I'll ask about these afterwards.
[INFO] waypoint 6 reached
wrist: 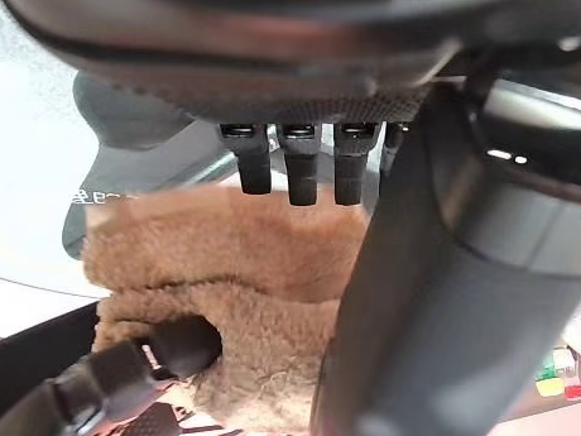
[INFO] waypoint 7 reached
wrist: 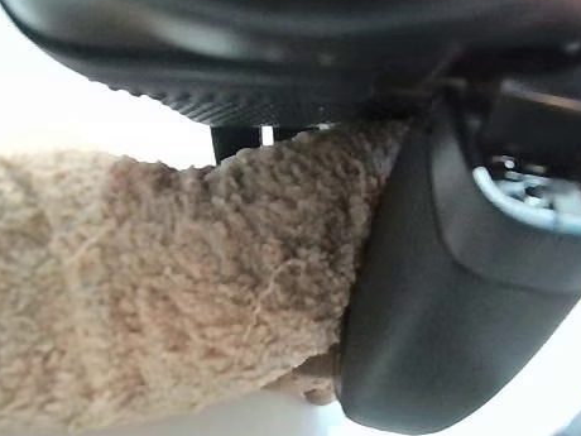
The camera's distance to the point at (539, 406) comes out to 13.4 centimeters.
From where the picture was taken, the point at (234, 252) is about 7.3 centimeters away.
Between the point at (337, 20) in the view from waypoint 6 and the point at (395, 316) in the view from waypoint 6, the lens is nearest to the point at (337, 20) in the view from waypoint 6.
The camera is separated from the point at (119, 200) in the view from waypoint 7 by 7.6 centimeters.
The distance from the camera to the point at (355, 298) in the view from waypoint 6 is 8.2 centimeters.
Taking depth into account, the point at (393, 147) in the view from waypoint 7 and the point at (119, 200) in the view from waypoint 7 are 5.3 centimeters apart.
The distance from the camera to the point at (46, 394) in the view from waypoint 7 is 8.3 centimeters.
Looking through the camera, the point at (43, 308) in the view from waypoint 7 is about 8.1 centimeters away.
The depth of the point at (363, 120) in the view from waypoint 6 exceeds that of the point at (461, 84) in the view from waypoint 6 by 2.6 centimeters.
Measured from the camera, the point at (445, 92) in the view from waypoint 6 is 6.4 centimeters away.
